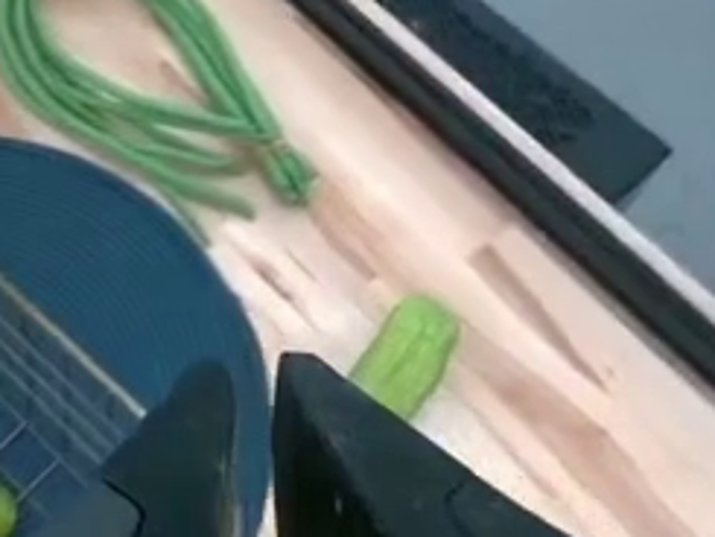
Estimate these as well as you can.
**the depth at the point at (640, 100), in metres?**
1.709 metres

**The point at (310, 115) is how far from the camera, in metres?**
0.619 metres

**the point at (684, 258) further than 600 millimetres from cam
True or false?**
true

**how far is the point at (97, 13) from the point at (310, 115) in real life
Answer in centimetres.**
16.8 centimetres

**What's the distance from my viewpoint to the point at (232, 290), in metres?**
0.561 metres

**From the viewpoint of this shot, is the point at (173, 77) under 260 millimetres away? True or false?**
false

